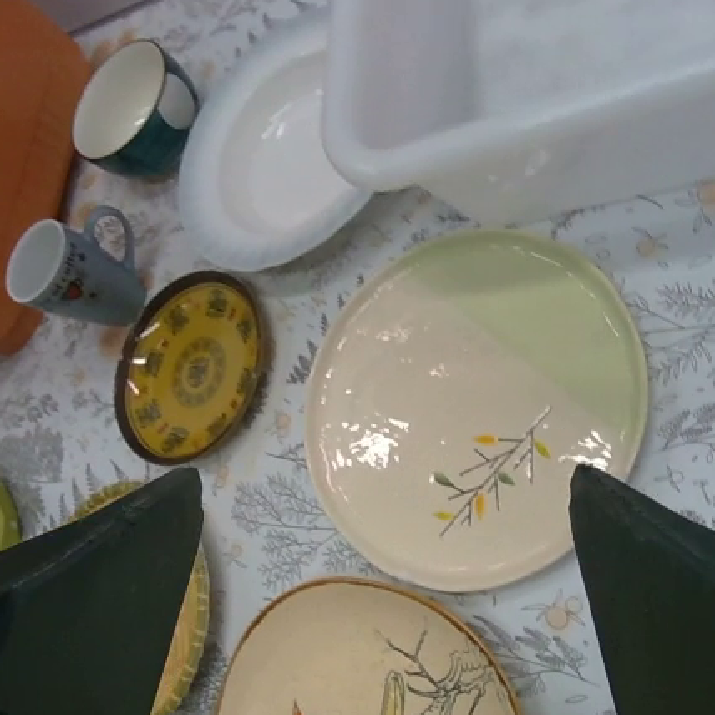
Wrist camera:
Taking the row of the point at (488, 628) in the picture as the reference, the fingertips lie above it.
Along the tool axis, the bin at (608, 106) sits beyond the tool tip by 16.6 cm.
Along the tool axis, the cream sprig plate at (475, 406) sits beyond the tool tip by 15.6 cm.
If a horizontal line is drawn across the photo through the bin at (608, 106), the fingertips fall below it.
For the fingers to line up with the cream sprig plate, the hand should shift 4.8 cm to the right.
